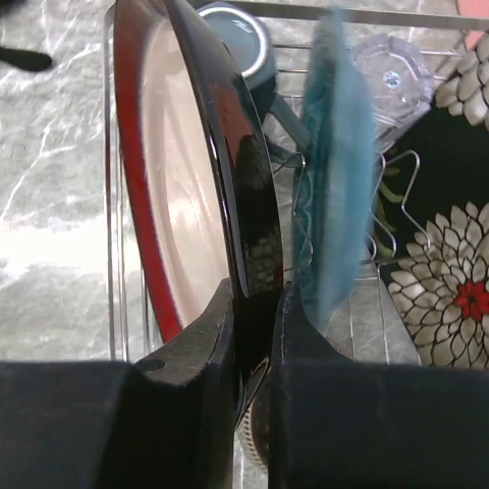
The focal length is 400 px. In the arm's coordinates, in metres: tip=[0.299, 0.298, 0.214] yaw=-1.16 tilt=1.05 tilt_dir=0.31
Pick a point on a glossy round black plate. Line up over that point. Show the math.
Glossy round black plate: at (245, 194)
Going straight down, the gripper lands at: (227, 302)
Offset right in the picture ≈ -0.009 m (as if seen from straight overhead; perspective puts the point's pixel right of the landing spot)
Offset up in the picture ≈ 0.026 m
Picture right, in the arm's axes = (cos(yaw), sin(yaw)) = (cos(-1.16), sin(-1.16)) = (0.399, -0.917)
Picture up, in the arm's axes = (-sin(yaw), cos(yaw)) = (0.917, 0.399)
Move = offset right * picture right + offset up * picture up = -0.009 * (0.399, -0.917) + 0.026 * (0.917, 0.399) = (0.020, 0.019) m
Target = tip + move = (0.299, 0.298) + (0.020, 0.019) = (0.319, 0.317) m
Distance to move = sqrt(0.020^2 + 0.019^2) = 0.028 m
Lined up before the move (within 0.02 m)? 0.028 >= 0.02, so no
